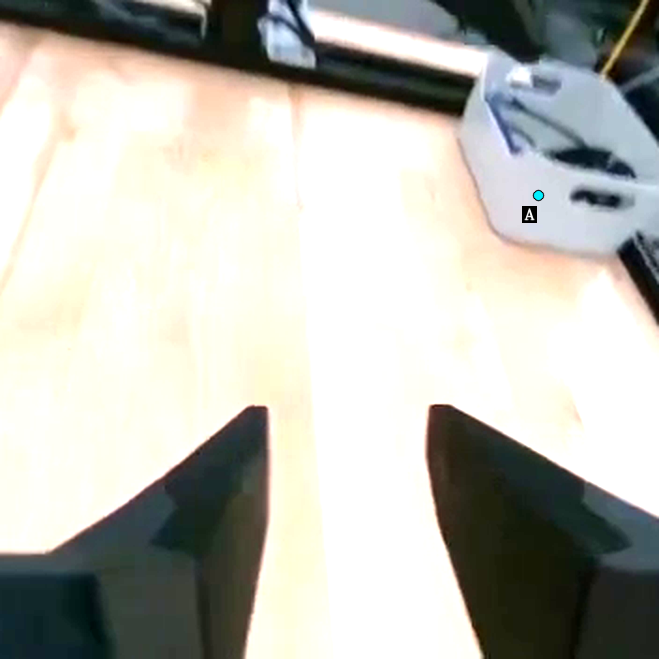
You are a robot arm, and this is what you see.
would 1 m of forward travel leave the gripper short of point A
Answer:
No
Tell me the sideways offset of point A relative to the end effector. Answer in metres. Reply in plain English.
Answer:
0.188 m right, more or less.
